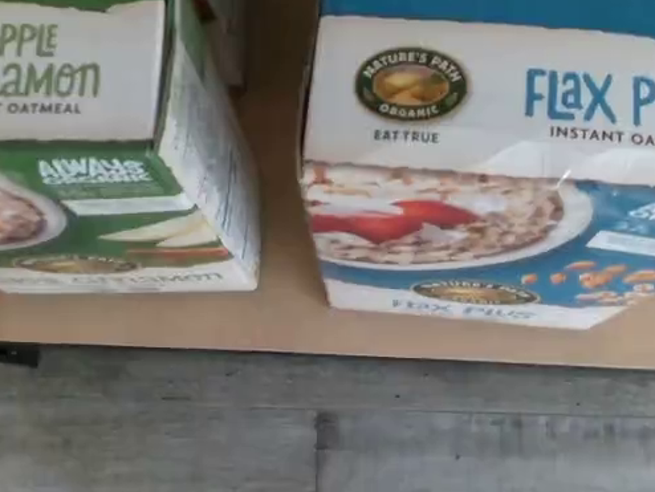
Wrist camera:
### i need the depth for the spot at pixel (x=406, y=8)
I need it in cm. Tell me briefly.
Roughly 21.3 centimeters from the viewpoint.

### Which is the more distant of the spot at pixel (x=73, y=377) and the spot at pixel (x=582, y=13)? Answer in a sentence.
The spot at pixel (x=73, y=377) is further away.

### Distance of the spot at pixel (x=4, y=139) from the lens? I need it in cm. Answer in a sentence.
The depth is 21.1 centimeters.

